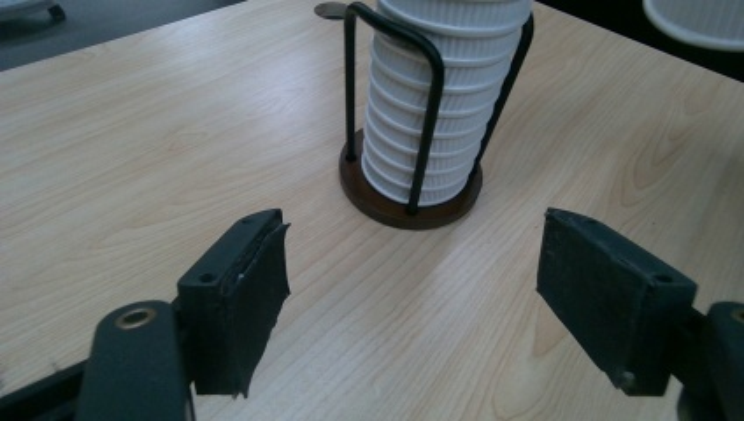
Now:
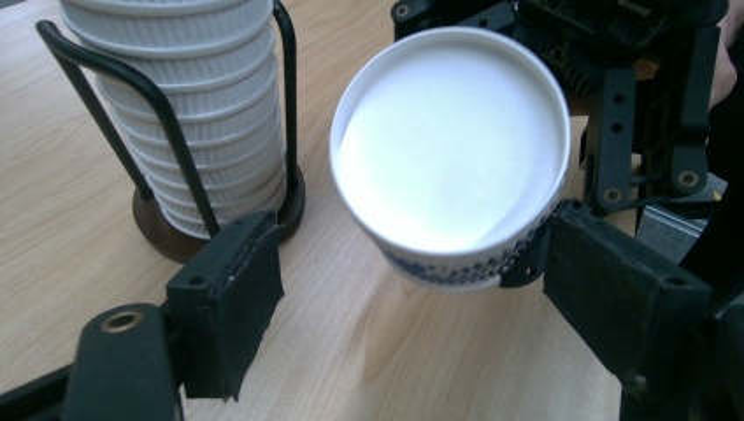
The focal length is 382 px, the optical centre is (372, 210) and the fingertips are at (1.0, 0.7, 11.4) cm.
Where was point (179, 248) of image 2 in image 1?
[377, 206]
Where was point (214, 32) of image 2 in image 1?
[498, 19]
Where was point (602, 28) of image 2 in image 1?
out of view
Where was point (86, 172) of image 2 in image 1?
[299, 134]
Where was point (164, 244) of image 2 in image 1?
[364, 200]
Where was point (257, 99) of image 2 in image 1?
[490, 85]
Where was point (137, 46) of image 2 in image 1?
[439, 23]
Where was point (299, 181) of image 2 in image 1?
[478, 170]
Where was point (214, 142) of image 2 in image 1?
[454, 115]
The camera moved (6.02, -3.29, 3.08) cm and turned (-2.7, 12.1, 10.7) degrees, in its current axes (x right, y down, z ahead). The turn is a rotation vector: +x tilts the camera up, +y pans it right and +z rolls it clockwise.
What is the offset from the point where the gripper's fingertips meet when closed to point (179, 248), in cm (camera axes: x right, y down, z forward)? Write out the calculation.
Match in image 1: (377, 206)
Lens distortion: small
With the camera's turn undone = (377, 206) rotated by (2.7, -12.1, -10.7) degrees = (293, 195)
Disparity in x = 293 - 179 = 114 px
Pixels from centre = 293 - 372 = -79 px
Depth = (focal length · move right - pixels from centre · move ahead) / disparity = (382 · 6.02 - (-79) · 3.08) / 114 = (2299.64 - (-243.32)) / 114 = 2542.96 / 114 = 22.3 cm
Right of the camera = (x - centre x) · depth / focal length = (179 - 372) · 22.3 / 382 = -11.3 cm
Down from the camera = (y - centre y) · depth / focal length = (248 - 210) · 22.3 / 382 = 2.2 cm
From the fingertips = (right, down, depth) - fingertips = (-11.3, 2.2, 22.3) - (1.0, 0.7, 11.4) = (-12.3, 1.5, 10.9) cm
If I closed now, would that point be between the fingertips? no
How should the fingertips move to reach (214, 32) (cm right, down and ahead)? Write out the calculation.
Match in image 1: (498, 19)
Lens distortion: small
With the camera's turn undone = (498, 19) rotated by (2.7, -12.1, -10.7) degrees = (377, -9)
Disparity in x = 377 - 214 = 163 px
Pixels from centre = 377 - 372 = 5 px
Depth = (focal length · move right - pixels from centre · move ahead) / disparity = (382 · 6.02 - 5 · 3.08) / 163 = (2299.64 - 15.4) / 163 = 2284.24 / 163 = 14.0 cm
Right of the camera = (x - centre x) · depth / focal length = (214 - 372) · 14.0 / 382 = -5.8 cm
Down from the camera = (y - centre y) · depth / focal length = (32 - 210) · 14.0 / 382 = -6.5 cm
From the fingertips = (right, down, depth) - fingertips = (-5.8, -6.5, 14.0) - (1.0, 0.7, 11.4) = (-6.8, -7.2, 2.6) cm
If I closed now, would that point be between the fingertips? no
